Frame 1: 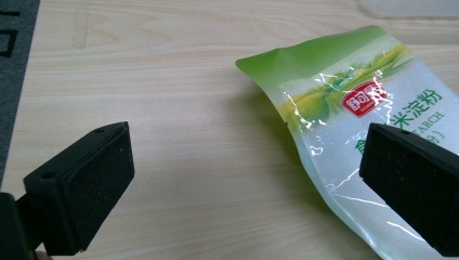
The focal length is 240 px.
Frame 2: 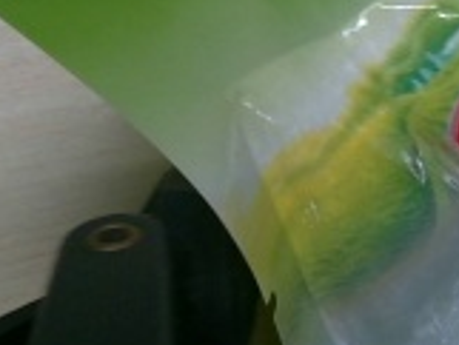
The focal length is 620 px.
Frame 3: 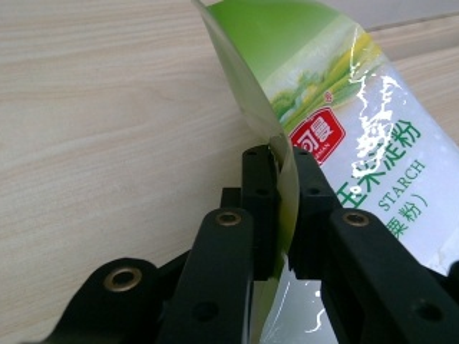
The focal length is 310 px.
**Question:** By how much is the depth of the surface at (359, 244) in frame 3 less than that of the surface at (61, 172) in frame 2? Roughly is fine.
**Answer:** 6 centimeters

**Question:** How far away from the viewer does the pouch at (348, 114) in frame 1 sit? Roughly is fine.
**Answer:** 16 centimeters

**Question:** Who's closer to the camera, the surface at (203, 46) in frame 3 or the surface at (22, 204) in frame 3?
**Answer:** the surface at (22, 204) in frame 3

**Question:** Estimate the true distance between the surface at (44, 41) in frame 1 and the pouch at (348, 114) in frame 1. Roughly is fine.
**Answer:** 22 centimeters

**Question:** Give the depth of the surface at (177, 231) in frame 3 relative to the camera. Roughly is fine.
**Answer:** 16 centimeters

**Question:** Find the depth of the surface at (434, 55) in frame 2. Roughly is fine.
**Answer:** 11 centimeters

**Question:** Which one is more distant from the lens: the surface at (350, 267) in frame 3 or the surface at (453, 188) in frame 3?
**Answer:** the surface at (453, 188) in frame 3

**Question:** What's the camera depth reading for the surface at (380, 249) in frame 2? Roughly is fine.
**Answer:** 9 centimeters

